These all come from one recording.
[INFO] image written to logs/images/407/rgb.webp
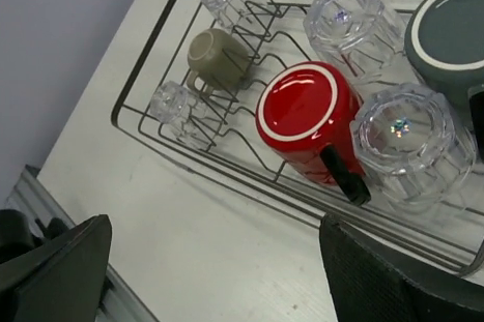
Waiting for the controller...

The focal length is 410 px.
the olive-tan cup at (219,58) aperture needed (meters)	0.072
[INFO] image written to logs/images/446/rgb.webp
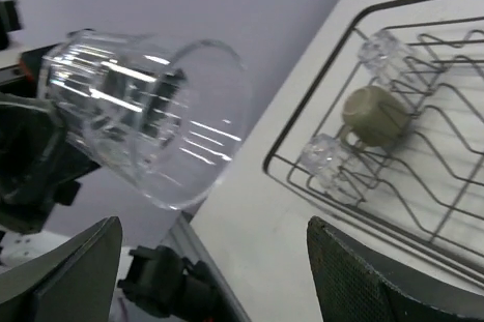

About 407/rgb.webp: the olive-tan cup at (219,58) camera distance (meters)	0.473
